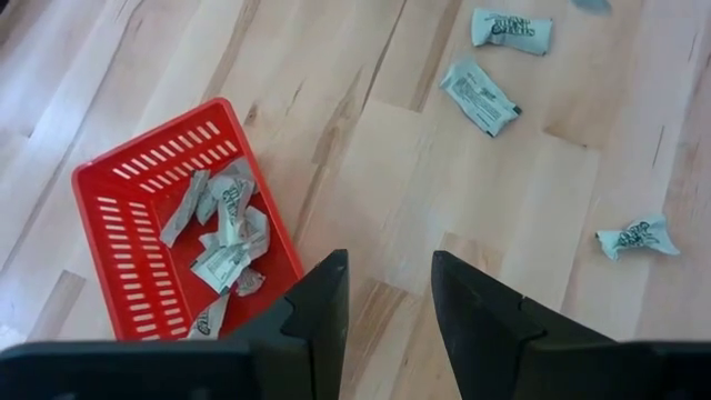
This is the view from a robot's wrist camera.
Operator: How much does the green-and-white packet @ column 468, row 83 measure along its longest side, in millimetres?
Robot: 60
